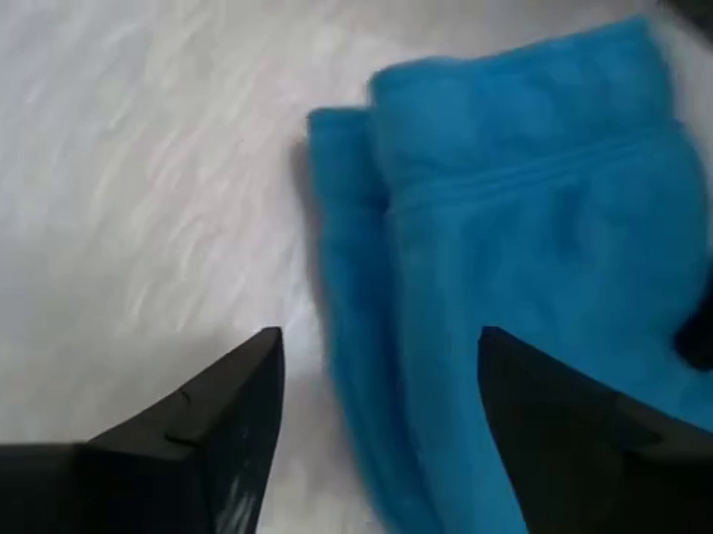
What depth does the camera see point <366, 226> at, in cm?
16.1 centimeters.
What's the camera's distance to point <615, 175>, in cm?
17.2 centimeters.
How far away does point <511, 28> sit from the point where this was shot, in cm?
20.8 centimeters.
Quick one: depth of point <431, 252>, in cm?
14.7 centimeters.
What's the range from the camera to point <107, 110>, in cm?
14.4 centimeters.
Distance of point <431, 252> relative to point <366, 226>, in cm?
2.6 centimeters.
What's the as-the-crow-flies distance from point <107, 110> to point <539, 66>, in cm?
14.1 centimeters.
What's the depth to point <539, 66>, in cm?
16.5 centimeters.
